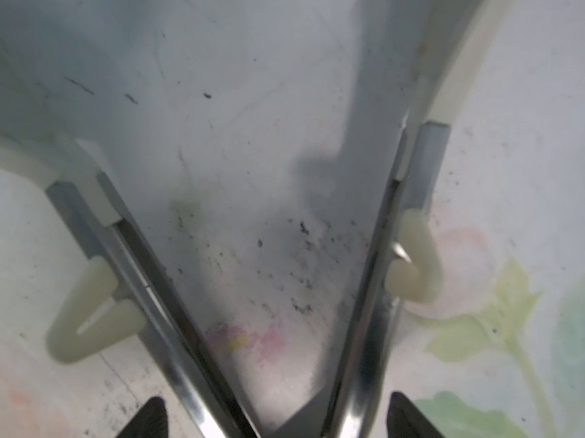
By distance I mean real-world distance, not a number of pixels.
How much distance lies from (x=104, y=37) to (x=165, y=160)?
36mm

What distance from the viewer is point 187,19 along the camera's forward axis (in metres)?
0.09

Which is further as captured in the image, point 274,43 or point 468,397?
point 468,397

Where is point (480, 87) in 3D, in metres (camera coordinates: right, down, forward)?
(0.054, -0.036, 0.097)

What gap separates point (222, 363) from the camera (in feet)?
0.35

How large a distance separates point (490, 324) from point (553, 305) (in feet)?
0.07

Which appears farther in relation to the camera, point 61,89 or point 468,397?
point 468,397

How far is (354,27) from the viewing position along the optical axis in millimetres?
93

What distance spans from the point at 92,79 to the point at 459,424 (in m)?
0.16

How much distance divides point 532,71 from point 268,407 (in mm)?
129

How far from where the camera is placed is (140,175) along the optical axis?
9.6cm

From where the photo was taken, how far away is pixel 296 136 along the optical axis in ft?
0.32

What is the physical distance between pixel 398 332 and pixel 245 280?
0.178 ft

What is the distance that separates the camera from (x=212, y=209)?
0.10 m

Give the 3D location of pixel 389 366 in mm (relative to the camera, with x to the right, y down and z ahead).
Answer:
(33, 48, 111)

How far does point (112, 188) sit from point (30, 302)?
51 mm

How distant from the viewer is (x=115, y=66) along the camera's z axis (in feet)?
0.30

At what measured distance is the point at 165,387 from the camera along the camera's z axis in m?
0.11

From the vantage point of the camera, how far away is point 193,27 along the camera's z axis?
0.09m

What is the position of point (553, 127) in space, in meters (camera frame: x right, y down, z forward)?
(0.077, -0.025, 0.100)
